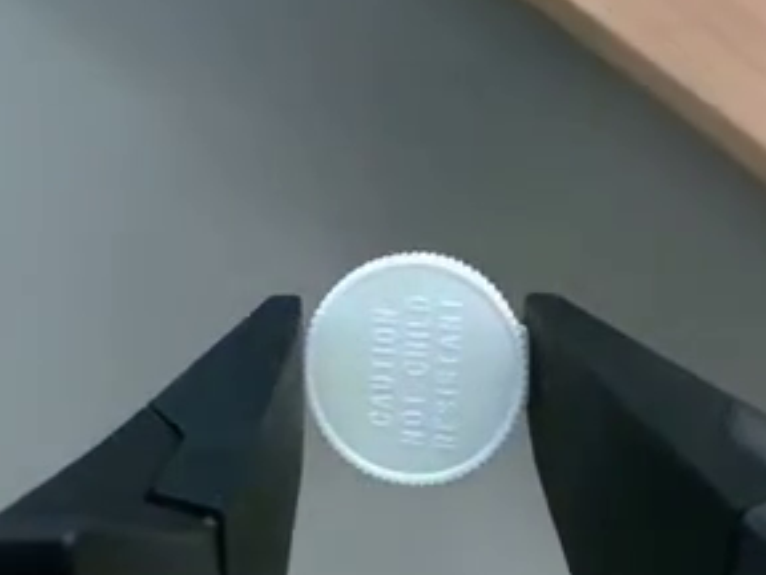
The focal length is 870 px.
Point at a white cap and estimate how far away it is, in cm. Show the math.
Position in the image: (416, 368)
Endpoints: (416, 254), (416, 485)
Apparent span = 485 - 254 = 231 px
True span ≈ 2.5 cm
Distance = focal length · true span / apparent span = 870 · 2.5 / 231 = 9.4 cm
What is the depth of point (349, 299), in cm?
9.7
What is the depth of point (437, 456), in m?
0.094
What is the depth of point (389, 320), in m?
0.096
